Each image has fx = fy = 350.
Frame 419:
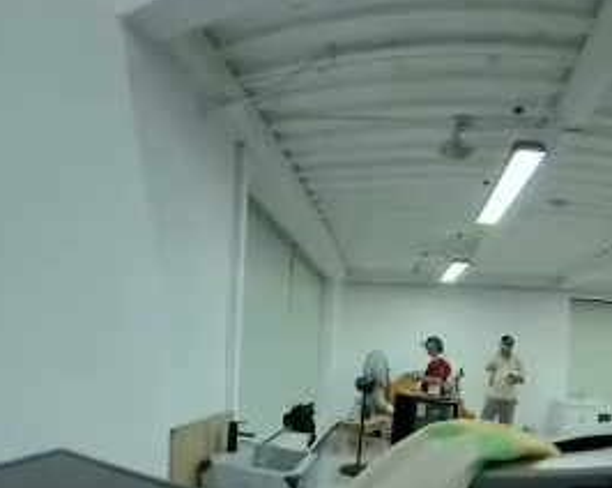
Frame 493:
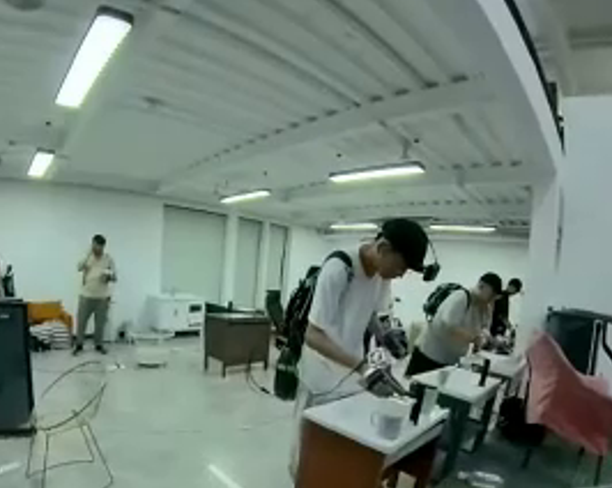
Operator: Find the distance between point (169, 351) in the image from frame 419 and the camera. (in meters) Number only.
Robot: 1.39
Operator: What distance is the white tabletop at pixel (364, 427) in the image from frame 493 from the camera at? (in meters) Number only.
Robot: 1.20
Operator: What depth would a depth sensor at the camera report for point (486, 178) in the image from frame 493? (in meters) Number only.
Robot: 4.51
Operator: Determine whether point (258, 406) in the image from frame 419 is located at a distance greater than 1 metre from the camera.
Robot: yes
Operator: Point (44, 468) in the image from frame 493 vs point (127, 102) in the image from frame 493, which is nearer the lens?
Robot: point (44, 468) in the image from frame 493
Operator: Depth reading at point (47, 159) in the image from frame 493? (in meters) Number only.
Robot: 3.56
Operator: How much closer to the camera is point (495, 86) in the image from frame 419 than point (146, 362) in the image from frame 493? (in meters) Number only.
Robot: 2.19
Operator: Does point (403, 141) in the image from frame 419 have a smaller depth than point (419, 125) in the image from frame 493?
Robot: yes
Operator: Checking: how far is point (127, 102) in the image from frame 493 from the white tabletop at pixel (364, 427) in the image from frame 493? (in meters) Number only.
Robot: 3.58
